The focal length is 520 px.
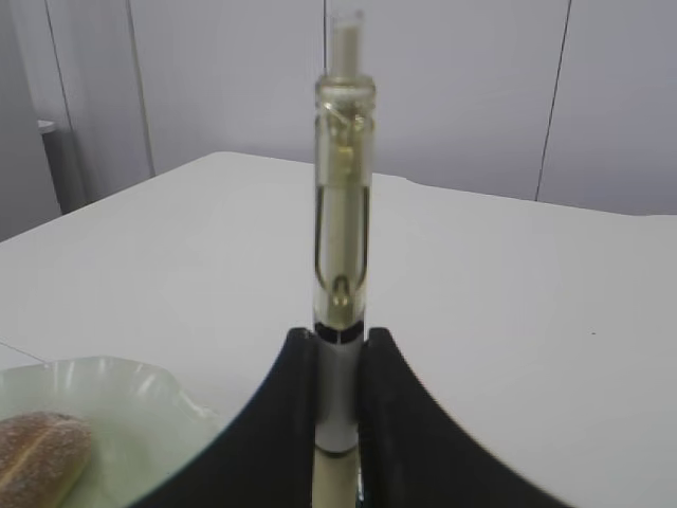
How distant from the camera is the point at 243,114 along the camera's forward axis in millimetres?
1087

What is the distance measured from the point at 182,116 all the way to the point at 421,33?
1.888ft

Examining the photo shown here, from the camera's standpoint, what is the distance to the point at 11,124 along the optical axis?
4.011ft

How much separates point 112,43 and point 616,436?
1230 mm

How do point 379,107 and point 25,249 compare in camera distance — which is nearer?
point 25,249

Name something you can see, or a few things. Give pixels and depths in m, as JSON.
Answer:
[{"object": "pen", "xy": [342, 242], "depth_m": 0.101}]

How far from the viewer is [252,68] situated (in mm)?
1031

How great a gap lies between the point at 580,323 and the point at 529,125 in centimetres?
43.1

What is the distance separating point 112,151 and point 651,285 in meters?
1.256

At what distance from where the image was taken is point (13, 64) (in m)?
1.199

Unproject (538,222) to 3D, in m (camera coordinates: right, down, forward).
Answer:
(0.284, -0.016, 0.745)

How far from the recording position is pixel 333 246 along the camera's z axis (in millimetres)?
102

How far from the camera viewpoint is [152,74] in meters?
1.157

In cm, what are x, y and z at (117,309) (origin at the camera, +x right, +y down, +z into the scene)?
(-23.9, 8.1, 56.2)

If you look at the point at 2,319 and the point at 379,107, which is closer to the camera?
the point at 2,319

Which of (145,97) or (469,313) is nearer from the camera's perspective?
(469,313)

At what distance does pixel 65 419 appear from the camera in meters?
0.355

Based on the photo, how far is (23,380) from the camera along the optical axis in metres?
0.385
